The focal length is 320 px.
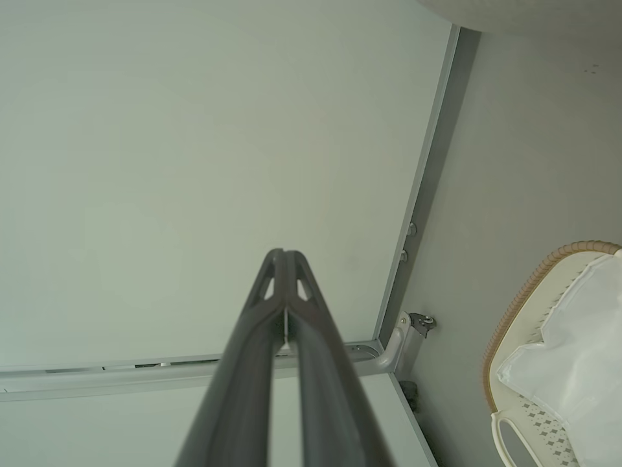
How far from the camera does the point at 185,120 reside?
23.86 inches

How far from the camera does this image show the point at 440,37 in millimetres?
629

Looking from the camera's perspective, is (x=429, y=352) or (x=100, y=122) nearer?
(x=100, y=122)

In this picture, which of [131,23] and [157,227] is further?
[157,227]

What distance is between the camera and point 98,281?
717mm

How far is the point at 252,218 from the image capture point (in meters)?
0.743

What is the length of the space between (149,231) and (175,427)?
0.472 m

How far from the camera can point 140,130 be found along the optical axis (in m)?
0.589

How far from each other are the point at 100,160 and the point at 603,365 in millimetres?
856

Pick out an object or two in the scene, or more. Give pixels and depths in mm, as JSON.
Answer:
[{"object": "basket", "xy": [520, 305], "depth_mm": 428}]

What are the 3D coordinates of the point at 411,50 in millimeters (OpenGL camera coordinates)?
(193, 352, -630)

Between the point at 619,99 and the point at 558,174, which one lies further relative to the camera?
the point at 558,174

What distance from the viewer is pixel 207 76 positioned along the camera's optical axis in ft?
1.899

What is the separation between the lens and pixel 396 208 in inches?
31.97

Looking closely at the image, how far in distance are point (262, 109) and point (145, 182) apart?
0.288 meters

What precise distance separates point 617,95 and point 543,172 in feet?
0.453

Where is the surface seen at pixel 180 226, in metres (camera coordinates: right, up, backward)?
(-0.300, 0.017, -0.707)

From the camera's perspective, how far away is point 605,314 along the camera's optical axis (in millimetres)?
409
